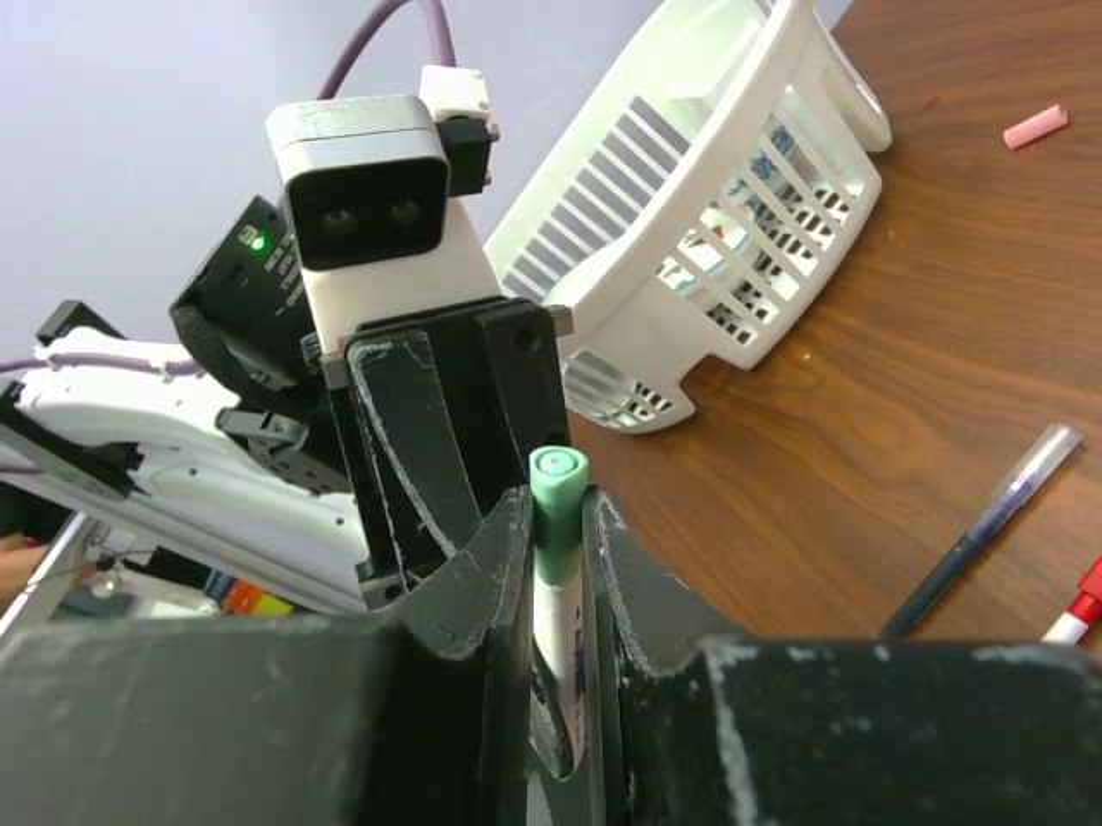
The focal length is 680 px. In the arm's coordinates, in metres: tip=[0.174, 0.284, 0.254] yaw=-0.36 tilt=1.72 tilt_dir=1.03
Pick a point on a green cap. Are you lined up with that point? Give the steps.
Green cap: pixel (555, 480)
Going straight down, the gripper lands at: (1068, 817)
Error right in the image ≈ 0.010 m (measured in the arm's xy plane; from this camera angle, the point appears left of the landing spot)
Error up in the image ≈ -0.007 m (measured in the arm's xy plane; from this camera angle, the point appears above the landing spot)
Image right, in the arm's axes = (cos(yaw), sin(yaw)) = (cos(-0.36), sin(-0.36)) = (0.936, -0.352)
Image up, in the arm's axes = (-sin(yaw), cos(yaw)) = (0.352, 0.936)
Move = error right · image right + error up · image up = 0.010 · (0.936, -0.352) + (-0.007) · (0.352, 0.936) = (0.007, -0.010) m
Goal = tip + move = (0.174, 0.284) + (0.007, -0.010) = (0.181, 0.274) m
Length of the move = √(0.007² + (-0.010)²) = 0.012 m
Lined up (within 0.02 m)? 0.012 < 0.02, so yes
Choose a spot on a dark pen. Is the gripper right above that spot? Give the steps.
Dark pen: pixel (982, 536)
Going straight down, the gripper lands at: (1068, 817)
Error right in the image ≈ 0.031 m (measured in the arm's xy plane; from this camera angle, the point appears left of the landing spot)
Error up in the image ≈ 0.108 m
Image right, in the arm's axes = (cos(yaw), sin(yaw)) = (cos(-0.36), sin(-0.36)) = (0.936, -0.352)
Image up, in the arm's axes = (-sin(yaw), cos(yaw)) = (0.352, 0.936)
Move = error right · image right + error up · image up = 0.031 · (0.936, -0.352) + 0.108 · (0.352, 0.936) = (0.067, 0.090) m
Goal = tip + move = (0.174, 0.284) + (0.067, 0.090) = (0.241, 0.374) m
Length of the move = √(0.067² + 0.090²) = 0.112 m
Lined up (within 0.02 m)? 0.112 ≥ 0.02, so no
